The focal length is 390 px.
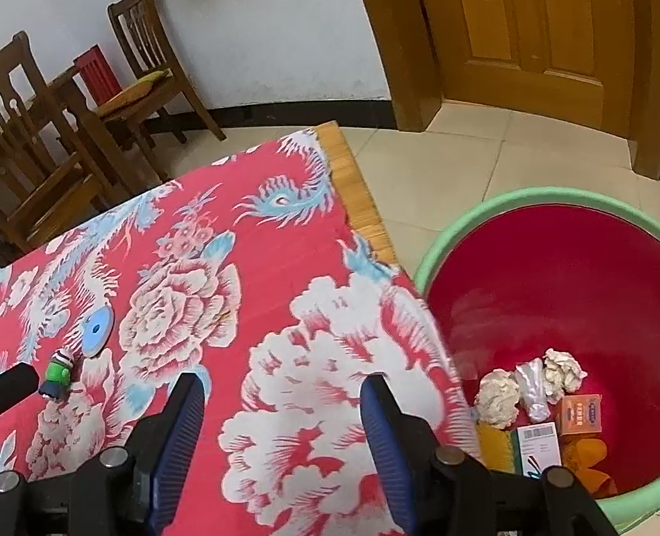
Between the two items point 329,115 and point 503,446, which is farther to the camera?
point 329,115

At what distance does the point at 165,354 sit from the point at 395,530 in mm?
186

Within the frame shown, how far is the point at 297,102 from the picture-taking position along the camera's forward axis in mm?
1553

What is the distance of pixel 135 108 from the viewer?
4.526 ft

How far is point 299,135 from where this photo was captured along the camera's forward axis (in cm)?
39.9

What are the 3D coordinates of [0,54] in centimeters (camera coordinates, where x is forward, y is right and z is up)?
(60.9, -83.5, 59.0)

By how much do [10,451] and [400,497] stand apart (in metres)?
0.332

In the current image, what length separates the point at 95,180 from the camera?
1.040 meters

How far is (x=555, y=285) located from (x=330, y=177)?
9.23 inches

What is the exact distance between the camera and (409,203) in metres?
1.122

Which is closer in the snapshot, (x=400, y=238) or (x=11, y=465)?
(x=11, y=465)

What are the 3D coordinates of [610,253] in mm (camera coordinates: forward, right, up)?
(267, 245, 16)

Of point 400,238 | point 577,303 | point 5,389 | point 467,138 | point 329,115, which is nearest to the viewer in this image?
point 5,389

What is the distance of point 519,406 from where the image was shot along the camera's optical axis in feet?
1.255

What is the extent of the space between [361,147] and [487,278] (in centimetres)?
116.5

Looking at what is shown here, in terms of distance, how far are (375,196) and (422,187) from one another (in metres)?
0.151

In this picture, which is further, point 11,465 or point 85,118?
point 85,118

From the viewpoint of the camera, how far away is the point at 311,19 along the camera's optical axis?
3.907 ft

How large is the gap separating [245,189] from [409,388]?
0.248m

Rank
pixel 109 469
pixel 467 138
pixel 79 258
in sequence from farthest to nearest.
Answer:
pixel 467 138 → pixel 79 258 → pixel 109 469

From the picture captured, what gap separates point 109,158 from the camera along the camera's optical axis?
1.213m

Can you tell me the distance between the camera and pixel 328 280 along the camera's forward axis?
0.806 ft

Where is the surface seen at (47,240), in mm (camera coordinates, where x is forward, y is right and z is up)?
(946, -857, 96)
